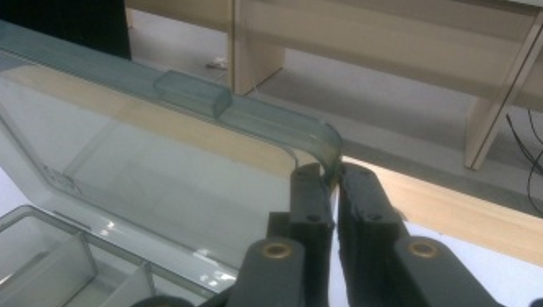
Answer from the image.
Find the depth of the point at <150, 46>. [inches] 96.3
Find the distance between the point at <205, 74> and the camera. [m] 2.155
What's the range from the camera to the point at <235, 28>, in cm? 170.1
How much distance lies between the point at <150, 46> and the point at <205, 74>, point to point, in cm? 55.9
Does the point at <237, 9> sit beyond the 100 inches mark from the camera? no
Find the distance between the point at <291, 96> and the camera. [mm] 2016
